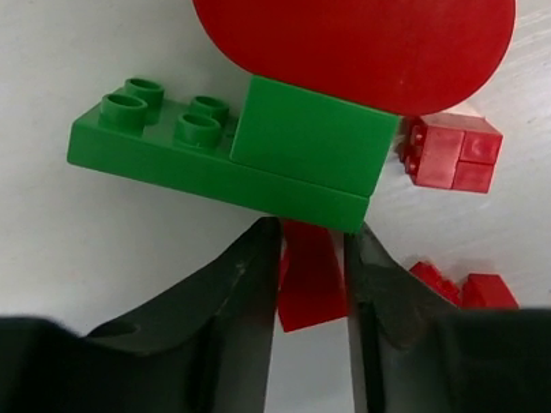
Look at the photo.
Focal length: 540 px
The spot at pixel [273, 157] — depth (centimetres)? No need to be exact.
11cm

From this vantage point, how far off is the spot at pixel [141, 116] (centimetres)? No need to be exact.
11cm

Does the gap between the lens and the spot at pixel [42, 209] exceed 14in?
no

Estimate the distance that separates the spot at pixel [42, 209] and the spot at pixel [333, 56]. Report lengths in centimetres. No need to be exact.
9cm

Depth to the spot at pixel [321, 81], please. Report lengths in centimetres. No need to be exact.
10cm

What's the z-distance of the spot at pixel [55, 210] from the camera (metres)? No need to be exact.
0.15m

